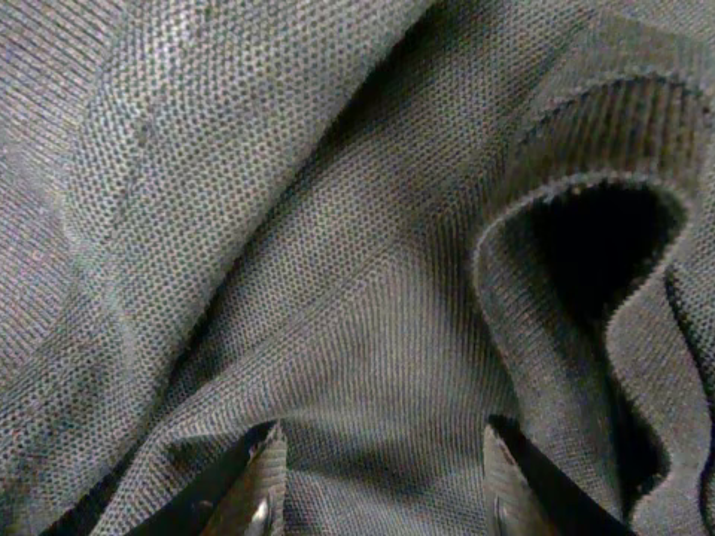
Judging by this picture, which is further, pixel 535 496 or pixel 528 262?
pixel 528 262

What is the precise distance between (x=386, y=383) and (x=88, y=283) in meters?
0.057

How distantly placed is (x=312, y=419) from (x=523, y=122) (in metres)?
0.069

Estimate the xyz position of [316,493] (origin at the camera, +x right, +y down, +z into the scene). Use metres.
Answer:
(-0.009, 0.050, 0.106)

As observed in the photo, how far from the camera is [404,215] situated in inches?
3.39

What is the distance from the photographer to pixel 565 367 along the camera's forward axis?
0.092 m

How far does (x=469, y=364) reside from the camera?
9.5 centimetres

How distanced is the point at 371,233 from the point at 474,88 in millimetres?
30

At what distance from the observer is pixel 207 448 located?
4.01 inches

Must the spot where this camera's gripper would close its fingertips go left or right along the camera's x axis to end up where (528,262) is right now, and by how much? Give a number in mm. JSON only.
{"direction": "right", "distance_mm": 24}

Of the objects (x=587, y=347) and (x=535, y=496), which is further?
(x=587, y=347)

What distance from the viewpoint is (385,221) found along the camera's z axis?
86 mm

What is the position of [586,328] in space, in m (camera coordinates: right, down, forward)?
(0.043, 0.011, 0.088)

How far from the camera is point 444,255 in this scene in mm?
88

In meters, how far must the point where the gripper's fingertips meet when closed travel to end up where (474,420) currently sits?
0.020

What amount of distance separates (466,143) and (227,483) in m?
0.065

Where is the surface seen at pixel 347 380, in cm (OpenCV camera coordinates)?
(-0.2, 2.2, 9.6)

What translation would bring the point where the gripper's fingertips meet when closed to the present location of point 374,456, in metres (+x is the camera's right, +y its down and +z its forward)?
(-0.001, 0.006, 0.008)

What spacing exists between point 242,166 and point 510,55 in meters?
0.047

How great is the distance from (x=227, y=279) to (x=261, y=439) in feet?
0.094

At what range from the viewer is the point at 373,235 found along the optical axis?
0.286ft

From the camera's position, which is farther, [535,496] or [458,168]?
[458,168]

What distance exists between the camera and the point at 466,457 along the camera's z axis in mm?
104

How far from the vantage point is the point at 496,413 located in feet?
0.327
